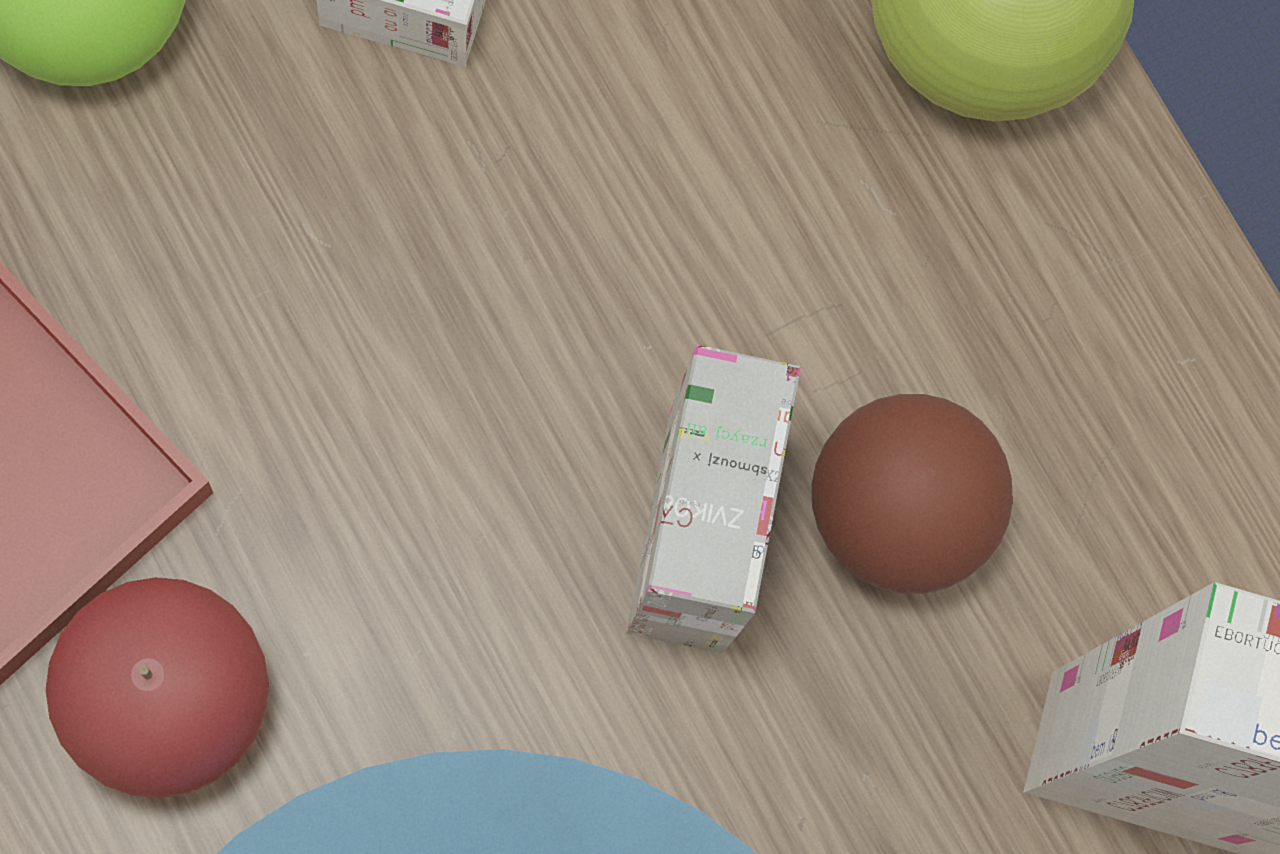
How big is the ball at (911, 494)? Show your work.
Real span ≈ 5.5 cm
Opposite edges: (812, 494), (1012, 494)
Span in pixels = 1012 - 812 = 200 px
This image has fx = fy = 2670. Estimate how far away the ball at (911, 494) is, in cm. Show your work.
Depth = focal length * real span / span in pixels = 2670 * 5.5 / 200 = 73.4 cm
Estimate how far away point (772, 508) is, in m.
0.70
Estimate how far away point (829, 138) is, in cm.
80.6
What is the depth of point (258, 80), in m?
0.80
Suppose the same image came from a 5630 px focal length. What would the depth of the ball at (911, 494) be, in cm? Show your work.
Depth = focal length * real span / span in pixels = 5630 * 5.5 / 200 = 154.8 cm
